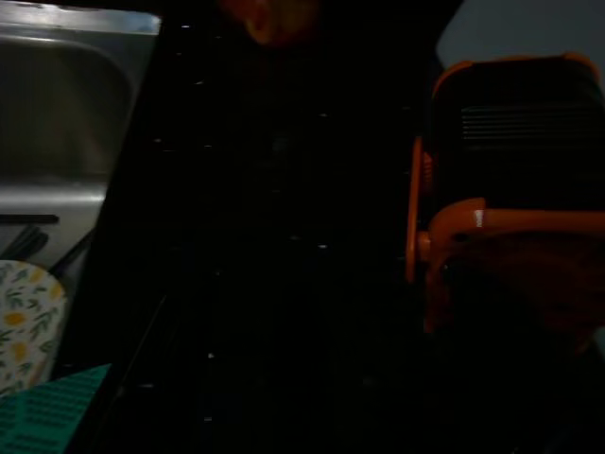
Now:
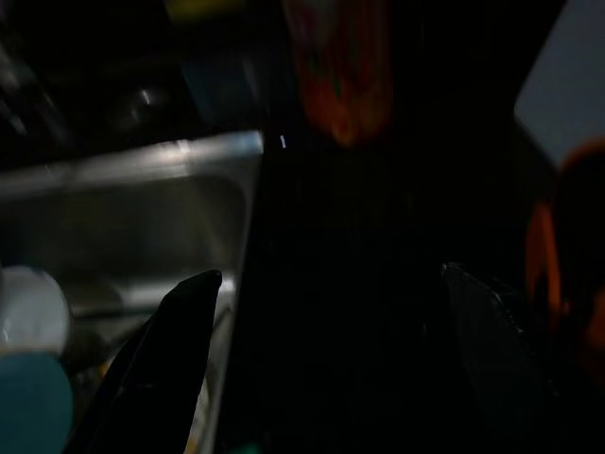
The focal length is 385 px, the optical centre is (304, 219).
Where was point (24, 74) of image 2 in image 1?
out of view
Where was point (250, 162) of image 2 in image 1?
[141, 47]
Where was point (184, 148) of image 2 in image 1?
[51, 10]
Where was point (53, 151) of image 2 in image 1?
out of view
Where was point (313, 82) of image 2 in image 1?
out of view
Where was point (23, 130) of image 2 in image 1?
out of view
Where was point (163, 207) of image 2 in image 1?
[15, 82]
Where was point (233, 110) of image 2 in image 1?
out of view
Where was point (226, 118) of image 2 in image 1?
out of view
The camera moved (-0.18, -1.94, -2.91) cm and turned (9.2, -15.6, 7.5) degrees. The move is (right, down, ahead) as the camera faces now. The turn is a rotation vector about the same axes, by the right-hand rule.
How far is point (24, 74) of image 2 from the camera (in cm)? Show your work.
Same point in image 1: out of view, so can't triangulate
Depth ≈ 42.3 cm
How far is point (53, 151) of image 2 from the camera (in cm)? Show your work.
Same point in image 1: out of view, so can't triangulate
Depth ≈ 46.9 cm
